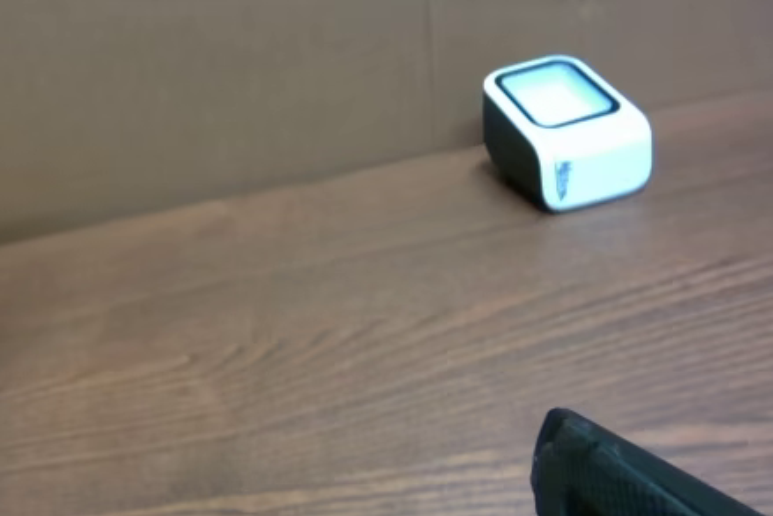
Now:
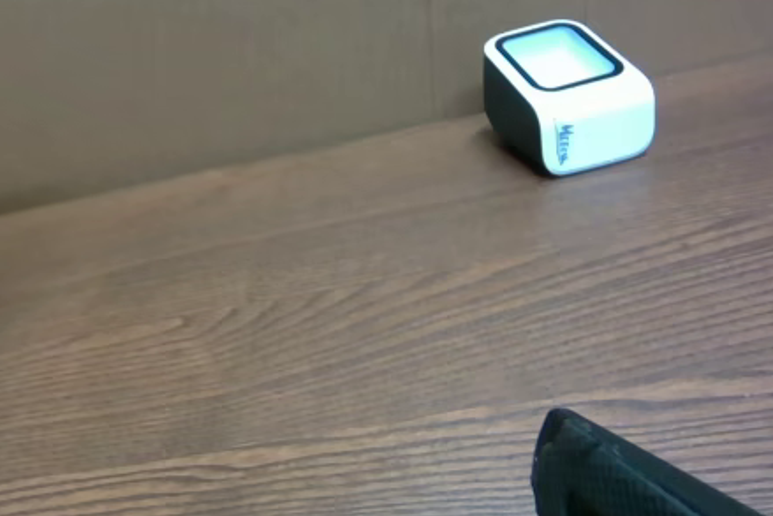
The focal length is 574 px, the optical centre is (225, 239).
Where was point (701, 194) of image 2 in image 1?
[699, 232]
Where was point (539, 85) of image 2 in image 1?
[538, 122]
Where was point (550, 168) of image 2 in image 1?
[550, 203]
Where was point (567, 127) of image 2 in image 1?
[566, 164]
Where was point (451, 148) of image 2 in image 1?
[452, 182]
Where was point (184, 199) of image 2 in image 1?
[187, 231]
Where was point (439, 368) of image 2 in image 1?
[446, 410]
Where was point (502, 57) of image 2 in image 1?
[501, 93]
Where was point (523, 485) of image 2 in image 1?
on the gripper
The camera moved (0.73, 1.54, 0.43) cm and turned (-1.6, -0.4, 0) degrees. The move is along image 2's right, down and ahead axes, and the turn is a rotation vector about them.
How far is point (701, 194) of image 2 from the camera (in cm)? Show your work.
Match in image 1: (699, 232)
Lens distortion: too large to triangulate
Estimated depth ≈ 39.0 cm
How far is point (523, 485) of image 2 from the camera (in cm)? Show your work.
Match in image 1: it moves with the camera, so can't triangulate
Estimated depth ≈ 8.9 cm
